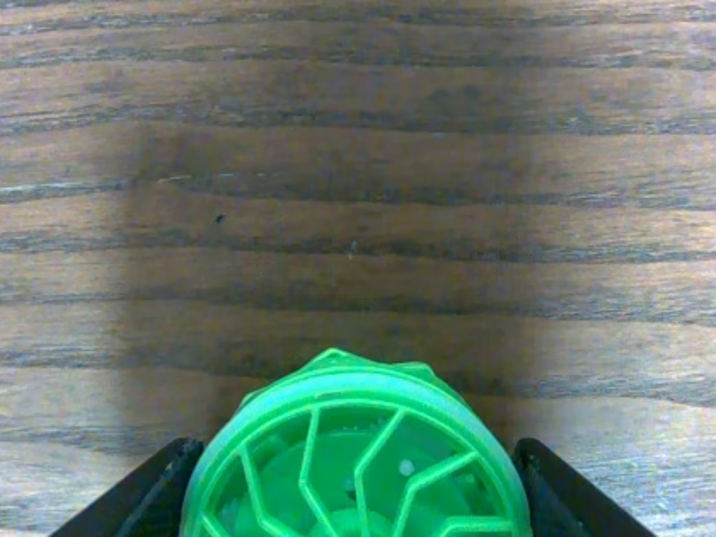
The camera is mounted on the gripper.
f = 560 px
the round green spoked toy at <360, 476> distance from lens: 7.7 centimetres
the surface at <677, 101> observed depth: 9.8 centimetres
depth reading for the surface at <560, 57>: 9.7 centimetres
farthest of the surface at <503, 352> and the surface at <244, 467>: The surface at <503, 352>
